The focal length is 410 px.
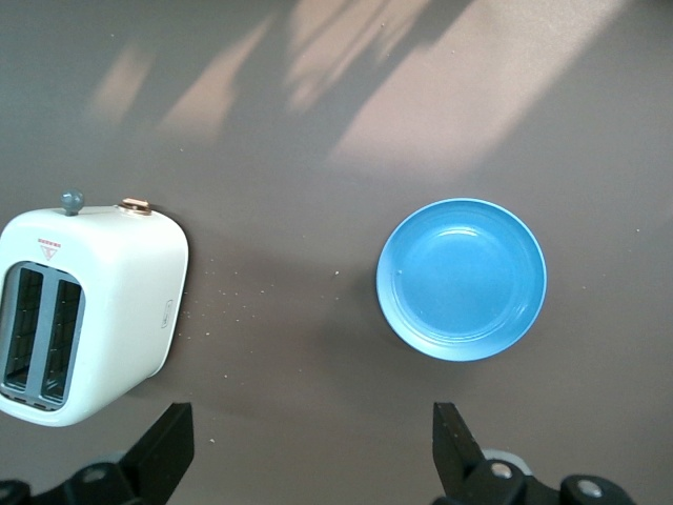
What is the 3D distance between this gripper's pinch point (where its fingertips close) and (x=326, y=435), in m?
0.435

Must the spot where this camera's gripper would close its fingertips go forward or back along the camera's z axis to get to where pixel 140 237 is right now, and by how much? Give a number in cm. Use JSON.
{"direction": "forward", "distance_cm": 27.8}

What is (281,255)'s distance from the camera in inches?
21.04

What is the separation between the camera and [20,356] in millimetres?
432

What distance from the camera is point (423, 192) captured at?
1.655 feet

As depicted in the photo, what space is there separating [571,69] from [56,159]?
26.27 inches

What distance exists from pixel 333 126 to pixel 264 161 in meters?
0.099

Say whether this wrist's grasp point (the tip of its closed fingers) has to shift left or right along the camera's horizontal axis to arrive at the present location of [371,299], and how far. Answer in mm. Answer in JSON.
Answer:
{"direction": "right", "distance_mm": 51}

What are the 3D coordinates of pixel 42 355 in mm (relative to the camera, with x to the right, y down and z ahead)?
(-301, 100, 409)

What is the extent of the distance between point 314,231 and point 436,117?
20.6 centimetres

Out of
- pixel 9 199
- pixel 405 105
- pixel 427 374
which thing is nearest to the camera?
pixel 405 105

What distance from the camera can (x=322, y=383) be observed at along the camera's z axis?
21.64 inches

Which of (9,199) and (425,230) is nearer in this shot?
(425,230)

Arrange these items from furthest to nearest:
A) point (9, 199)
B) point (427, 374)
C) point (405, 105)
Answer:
point (9, 199) > point (427, 374) > point (405, 105)

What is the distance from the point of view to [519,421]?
526mm

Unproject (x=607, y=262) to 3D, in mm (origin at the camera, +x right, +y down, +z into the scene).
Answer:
(324, 7, 490)

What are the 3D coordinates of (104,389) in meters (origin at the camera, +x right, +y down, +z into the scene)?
(-0.249, 0.141, 0.428)

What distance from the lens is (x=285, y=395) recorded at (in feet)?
1.830

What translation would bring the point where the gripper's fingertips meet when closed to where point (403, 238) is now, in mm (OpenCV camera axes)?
(88, -85, 335)

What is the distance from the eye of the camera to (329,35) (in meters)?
0.493

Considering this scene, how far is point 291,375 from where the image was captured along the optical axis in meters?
0.553

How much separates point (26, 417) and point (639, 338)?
697 mm

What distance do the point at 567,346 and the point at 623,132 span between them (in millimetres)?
265

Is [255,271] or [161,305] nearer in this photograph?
[161,305]

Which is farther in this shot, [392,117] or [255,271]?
[255,271]

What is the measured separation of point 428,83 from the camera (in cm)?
48.8

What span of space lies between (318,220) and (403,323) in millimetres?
169
